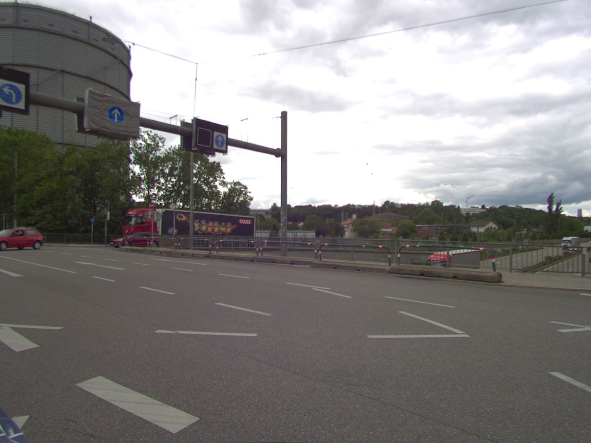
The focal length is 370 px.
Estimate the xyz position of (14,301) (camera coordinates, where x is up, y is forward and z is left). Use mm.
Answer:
(-1679, 7691, 6082)

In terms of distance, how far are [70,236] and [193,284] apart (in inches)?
1444

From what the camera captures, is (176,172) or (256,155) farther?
(176,172)

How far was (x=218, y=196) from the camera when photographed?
49664 millimetres

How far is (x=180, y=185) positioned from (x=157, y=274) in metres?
35.0

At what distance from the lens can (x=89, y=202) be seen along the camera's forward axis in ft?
145

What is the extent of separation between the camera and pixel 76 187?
134 ft

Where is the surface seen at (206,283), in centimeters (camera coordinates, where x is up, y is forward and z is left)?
(-181, 1089, 266)

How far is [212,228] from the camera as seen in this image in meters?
42.5

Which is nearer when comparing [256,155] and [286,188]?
[256,155]

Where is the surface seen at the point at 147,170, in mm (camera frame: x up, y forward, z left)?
(6562, 47237, 19391)

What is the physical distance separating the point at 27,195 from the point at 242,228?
24292 millimetres

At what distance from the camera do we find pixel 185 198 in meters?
46.9

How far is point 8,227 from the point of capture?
154ft

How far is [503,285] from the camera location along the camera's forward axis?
35.4 ft

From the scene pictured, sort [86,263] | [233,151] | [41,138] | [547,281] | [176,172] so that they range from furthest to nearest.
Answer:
[41,138] > [176,172] > [86,263] > [233,151] > [547,281]

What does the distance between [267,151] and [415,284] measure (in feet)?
36.0

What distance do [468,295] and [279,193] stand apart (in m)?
12.4

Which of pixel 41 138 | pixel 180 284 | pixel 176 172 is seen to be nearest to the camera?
pixel 180 284

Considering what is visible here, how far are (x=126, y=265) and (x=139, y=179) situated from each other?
29998mm

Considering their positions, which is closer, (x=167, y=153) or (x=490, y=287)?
(x=490, y=287)

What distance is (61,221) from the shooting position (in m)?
39.3

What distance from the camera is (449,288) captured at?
1066 cm
